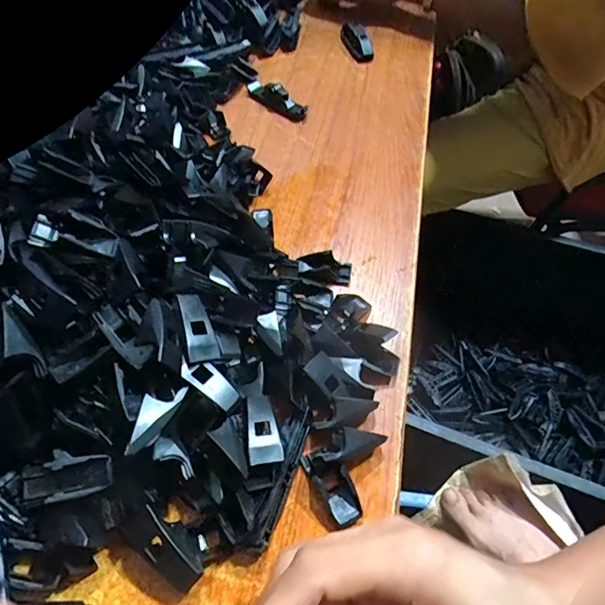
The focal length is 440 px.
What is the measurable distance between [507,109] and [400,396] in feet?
1.597

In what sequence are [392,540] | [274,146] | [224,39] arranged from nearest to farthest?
[392,540] → [274,146] → [224,39]

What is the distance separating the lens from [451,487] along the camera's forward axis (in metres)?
0.502

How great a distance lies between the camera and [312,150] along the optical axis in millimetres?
415

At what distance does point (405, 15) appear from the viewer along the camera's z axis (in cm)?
54.7

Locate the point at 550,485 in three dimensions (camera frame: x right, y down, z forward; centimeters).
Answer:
(27.8, 20.6, 49.4)

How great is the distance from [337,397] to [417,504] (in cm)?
32.8

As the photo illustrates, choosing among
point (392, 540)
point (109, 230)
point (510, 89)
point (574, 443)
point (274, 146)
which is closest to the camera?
point (392, 540)

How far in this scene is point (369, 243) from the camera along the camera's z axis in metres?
0.344

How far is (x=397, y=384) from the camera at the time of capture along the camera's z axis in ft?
0.905

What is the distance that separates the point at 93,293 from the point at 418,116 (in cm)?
35.7

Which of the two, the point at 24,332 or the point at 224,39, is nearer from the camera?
the point at 24,332

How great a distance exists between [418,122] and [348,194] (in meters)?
0.128

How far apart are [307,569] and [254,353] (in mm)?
134

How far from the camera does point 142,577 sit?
21.7 centimetres

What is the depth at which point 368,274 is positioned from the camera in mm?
327

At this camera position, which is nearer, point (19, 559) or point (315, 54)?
point (19, 559)

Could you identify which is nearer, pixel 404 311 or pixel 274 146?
pixel 404 311

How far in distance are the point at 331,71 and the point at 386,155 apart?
162 mm

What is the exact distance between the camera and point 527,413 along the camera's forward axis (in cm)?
76.7

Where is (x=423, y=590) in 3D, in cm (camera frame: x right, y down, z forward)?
(4.2, 10.0, 15.2)

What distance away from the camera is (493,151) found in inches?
25.47

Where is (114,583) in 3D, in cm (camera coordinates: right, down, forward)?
(-9.2, 13.8, 21.6)
